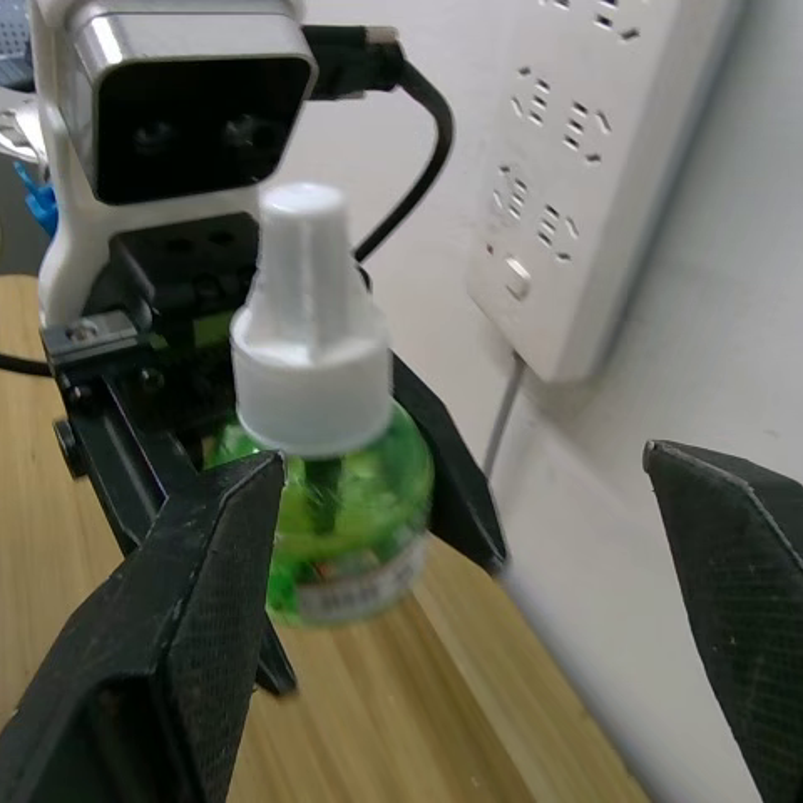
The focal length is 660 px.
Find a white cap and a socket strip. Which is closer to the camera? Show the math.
White cap: pixel (310, 343), depth: about 10.9 cm
Socket strip: pixel (608, 79), depth: about 22.3 cm
Compare the depths: 10.9 < 22.3
Closer to the camera: white cap
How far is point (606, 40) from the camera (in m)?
0.22
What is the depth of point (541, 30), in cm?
23.8
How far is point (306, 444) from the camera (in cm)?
12.0
